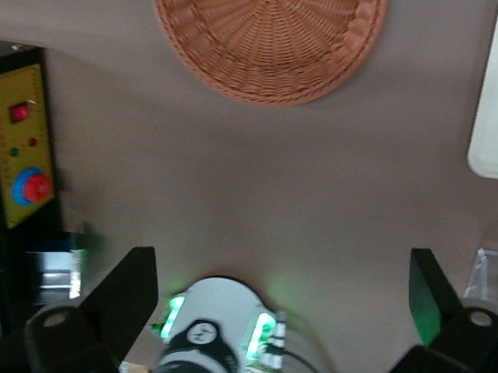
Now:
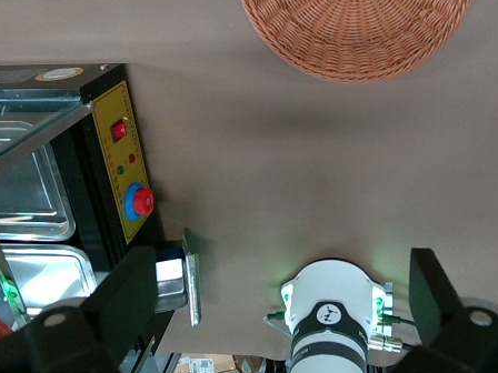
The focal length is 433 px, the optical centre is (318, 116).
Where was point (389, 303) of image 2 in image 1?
[280, 332]
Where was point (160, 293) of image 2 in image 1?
[47, 284]
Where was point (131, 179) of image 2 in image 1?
[28, 163]
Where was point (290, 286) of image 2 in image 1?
[181, 299]
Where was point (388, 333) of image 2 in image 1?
[275, 363]
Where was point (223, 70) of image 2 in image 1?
[138, 70]
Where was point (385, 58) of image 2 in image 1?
[290, 84]
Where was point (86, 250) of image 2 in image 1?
out of view
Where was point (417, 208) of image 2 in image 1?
[315, 240]
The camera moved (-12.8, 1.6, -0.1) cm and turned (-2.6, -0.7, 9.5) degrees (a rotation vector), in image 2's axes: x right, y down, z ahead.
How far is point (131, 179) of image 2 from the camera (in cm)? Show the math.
In image 1: (28, 163)
Lens distortion: small
Corrected for the turn = (28, 163) rotated by (2.6, 0.7, -9.5) degrees = (47, 189)
Parallax in x = 47 - 131 = -84 px
Pixels from centre = 47 - 318 = -271 px
Depth = (focal length * move right - pixels from centre * move ahead) / parallax = (433 * (-12.8) - (-271) * (-0.1)) / (-84) = (-5542.4 - 27.1) / (-84) = -5569.5 / (-84) = 66.3 cm
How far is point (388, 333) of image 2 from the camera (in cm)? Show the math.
In image 1: (275, 363)
Lens distortion: small
Corrected for the turn = (275, 363) rotated by (2.6, 0.7, -9.5) degrees = (320, 341)
Parallax in x = 320 - 388 = -68 px
Pixels from centre = 320 - 318 = 2 px
Depth = (focal length * move right - pixels from centre * move ahead) / parallax = (433 * (-12.8) - 2 * (-0.1)) / (-68) = (-5542.4 - (-0.2)) / (-68) = -5542.2 / (-68) = 81.5 cm
